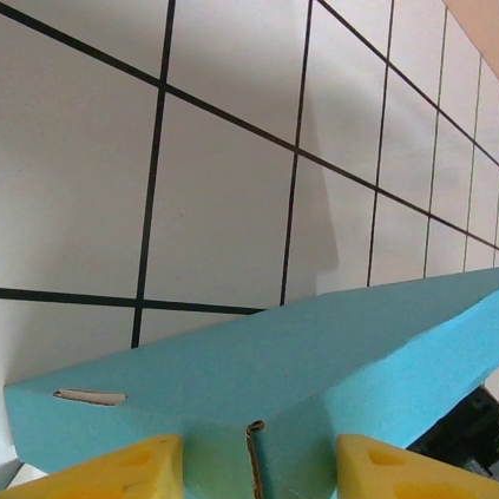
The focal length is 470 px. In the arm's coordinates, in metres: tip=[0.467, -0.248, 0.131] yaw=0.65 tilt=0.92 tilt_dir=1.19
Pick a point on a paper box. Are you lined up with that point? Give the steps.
Paper box: at (260, 389)
Where the gripper would land if lowered straight down: (256, 455)
Error right in the picture ≈ 0.006 m
Error up in the picture ≈ 0.012 m
Picture right, in the arm's axes = (cos(yaw), sin(yaw)) = (cos(0.65), sin(0.65)) = (0.796, 0.605)
Picture up, in the arm's axes = (-sin(yaw), cos(yaw)) = (-0.605, 0.796)
Move = error right × picture right + error up × picture up = 0.006 × (0.796, 0.605) + 0.012 × (-0.605, 0.796) = (-0.002, 0.013) m
Goal = tip + move = (0.467, -0.248) + (-0.002, 0.013) = (0.465, -0.235) m
Distance to move = √((-0.002)² + 0.013²) = 0.013 m
Lined up (within 0.02 m)? 0.013 < 0.02, so yes
